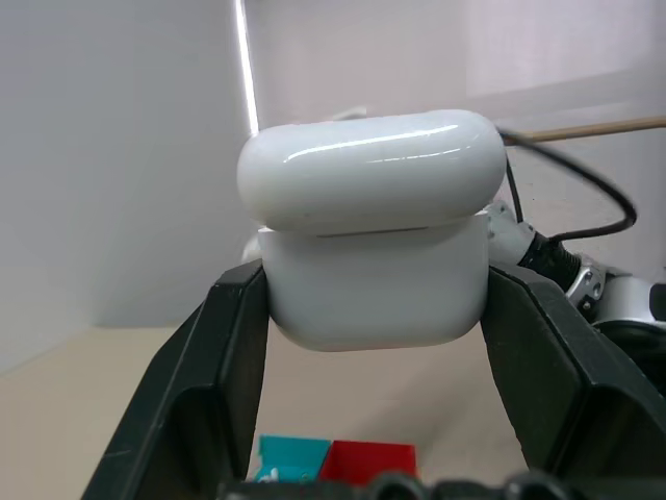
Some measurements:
Give the depth of the spot at [513, 250] relative to the camera. -> about 30 cm
Give the depth of the spot at [227, 455] relative to the camera. -> about 7 cm
Give the depth of the spot at [485, 278] relative to the camera. -> about 9 cm
Give the depth of the spot at [449, 239] relative to the camera. -> about 8 cm
Give the depth of the spot at [288, 276] relative to the camera. -> about 9 cm
Give the depth of the spot at [566, 431] relative to the camera. -> about 6 cm
Estimate depth: the spot at [544, 346]. -> about 7 cm
Please determine how far apart the spot at [485, 278] and the spot at [566, 431] are. -> about 3 cm
